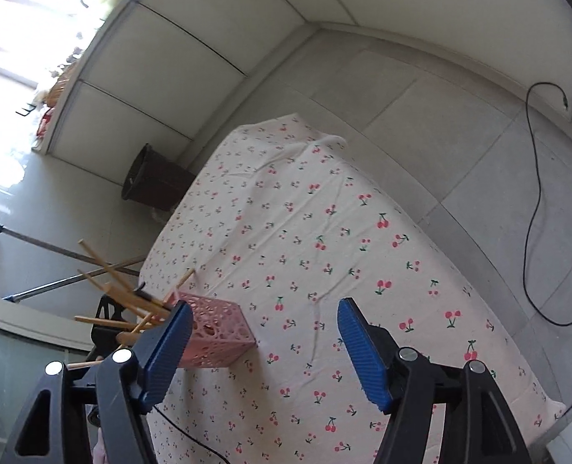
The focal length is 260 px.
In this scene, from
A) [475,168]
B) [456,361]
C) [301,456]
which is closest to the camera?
[456,361]

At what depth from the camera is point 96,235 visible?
808 mm

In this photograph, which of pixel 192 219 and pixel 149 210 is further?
pixel 149 210

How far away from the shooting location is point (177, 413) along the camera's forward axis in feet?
1.14

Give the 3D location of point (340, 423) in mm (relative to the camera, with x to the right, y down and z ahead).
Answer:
(59, 189, 199)

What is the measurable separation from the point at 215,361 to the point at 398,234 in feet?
0.86

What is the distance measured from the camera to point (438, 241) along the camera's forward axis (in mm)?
436

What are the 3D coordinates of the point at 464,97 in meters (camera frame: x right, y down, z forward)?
(0.450, -0.334, 0.458)

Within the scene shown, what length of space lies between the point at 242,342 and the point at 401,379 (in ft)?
0.82

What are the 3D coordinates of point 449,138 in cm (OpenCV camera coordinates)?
(37.4, -21.3, 46.8)

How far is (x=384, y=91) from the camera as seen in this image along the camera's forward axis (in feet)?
2.04

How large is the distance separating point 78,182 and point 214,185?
913 mm

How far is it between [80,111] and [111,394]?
4.073 ft

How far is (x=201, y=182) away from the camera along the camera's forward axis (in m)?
0.52

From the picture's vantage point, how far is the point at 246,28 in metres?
0.84

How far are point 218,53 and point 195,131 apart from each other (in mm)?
397

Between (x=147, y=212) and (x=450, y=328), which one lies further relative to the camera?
(x=147, y=212)

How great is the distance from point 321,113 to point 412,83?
312mm

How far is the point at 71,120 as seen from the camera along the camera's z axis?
2.493 ft

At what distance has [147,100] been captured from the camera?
0.89 metres

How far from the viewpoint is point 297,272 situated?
0.980ft

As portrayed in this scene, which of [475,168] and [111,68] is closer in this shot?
[475,168]

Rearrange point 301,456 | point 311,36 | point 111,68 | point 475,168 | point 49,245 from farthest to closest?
point 311,36, point 111,68, point 49,245, point 475,168, point 301,456
